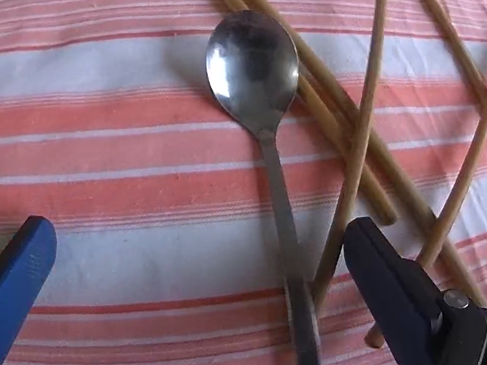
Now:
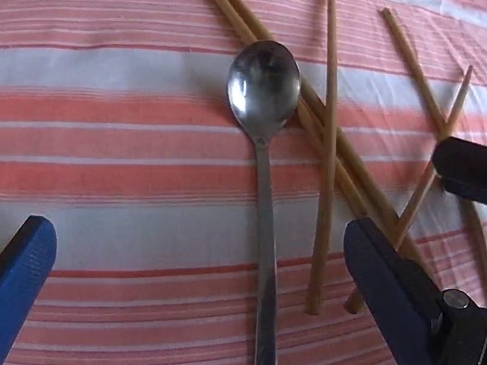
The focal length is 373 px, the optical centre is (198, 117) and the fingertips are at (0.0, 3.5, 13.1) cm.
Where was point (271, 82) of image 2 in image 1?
[256, 61]
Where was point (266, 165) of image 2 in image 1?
[274, 165]
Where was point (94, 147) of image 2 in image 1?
[63, 162]
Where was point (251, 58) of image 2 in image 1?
[226, 34]
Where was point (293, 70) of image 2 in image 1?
[287, 44]
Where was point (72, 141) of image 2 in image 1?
[37, 157]
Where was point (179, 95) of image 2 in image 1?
[161, 88]
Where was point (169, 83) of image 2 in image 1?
[149, 75]
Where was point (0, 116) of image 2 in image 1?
out of view
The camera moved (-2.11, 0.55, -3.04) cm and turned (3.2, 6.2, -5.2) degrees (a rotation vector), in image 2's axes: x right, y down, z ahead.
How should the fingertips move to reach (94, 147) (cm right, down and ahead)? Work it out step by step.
Same point in image 1: (63, 162)
Lens distortion: small
With the camera's turn undone = (63, 162) rotated by (-3.2, -6.2, 5.2) degrees = (9, 171)
Shift in x = 9 - 94 = -85 px
Pixels from centre = 9 - 198 = -189 px
Depth = (focal length · move right - pixels from centre · move ahead) / shift = (373 · (-2.11) - (-189) · (-3.04)) / (-85) = (-787.03 - 574.56) / (-85) = -1361.59 / (-85) = 16.0 cm
Right of the camera = (x - centre x) · depth / focal length = (94 - 198) · 16.0 / 373 = -4.5 cm
Down from the camera = (y - centre y) · depth / focal length = (147 - 117) · 16.0 / 373 = 1.3 cm
From the fingertips = (right, down, depth) - fingertips = (-4.5, 1.3, 16.0) - (0.0, 3.5, 13.1) = (-4.5, -2.2, 2.9) cm
If I closed now, would that point be between the fingertips? no
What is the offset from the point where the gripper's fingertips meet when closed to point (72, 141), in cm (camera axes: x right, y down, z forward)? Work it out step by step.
Same point in image 1: (37, 157)
Lens distortion: large, but it has little effect on this depth
With the camera's turn undone = (37, 157) rotated by (-3.2, -6.2, 5.2) degrees = (-19, 163)
Shift in x = -19 - 72 = -91 px
Pixels from centre = -19 - 198 = -217 px
Depth = (focal length · move right - pixels from centre · move ahead) / shift = (373 · (-2.11) - (-217) · (-3.04)) / (-91) = (-787.03 - 659.68) / (-91) = -1446.71 / (-91) = 15.9 cm
Right of the camera ≈ -5.6 cm
Down from the camera ≈ 1.1 cm
From the fingertips = (right, down, depth) - fingertips = (-5.6, 1.1, 15.9) - (0.0, 3.5, 13.1) = (-5.6, -2.4, 2.8) cm
If I closed now, would that point be between the fingertips? no
